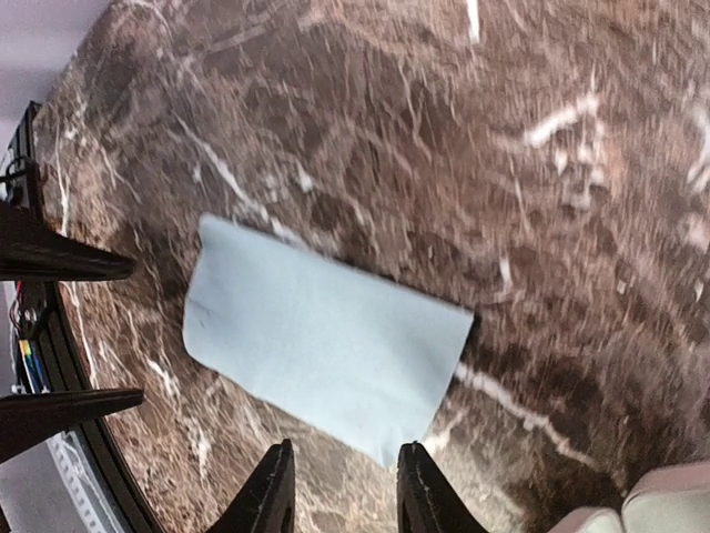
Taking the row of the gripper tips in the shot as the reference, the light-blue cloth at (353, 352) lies above it.
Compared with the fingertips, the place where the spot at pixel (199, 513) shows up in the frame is lower.
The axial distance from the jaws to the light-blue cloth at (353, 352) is 0.061 m.
